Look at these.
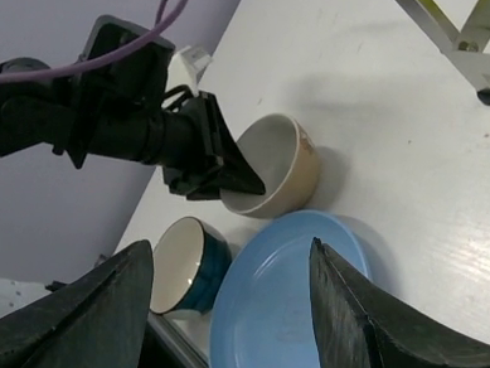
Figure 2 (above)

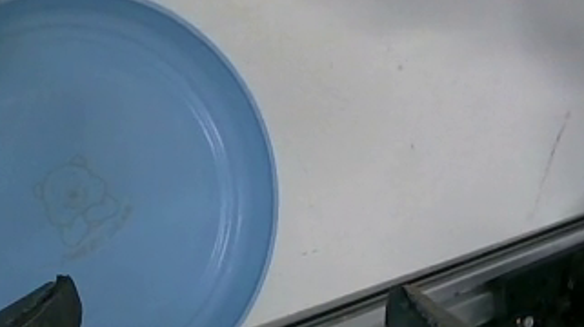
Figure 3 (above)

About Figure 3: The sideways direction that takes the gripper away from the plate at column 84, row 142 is right.
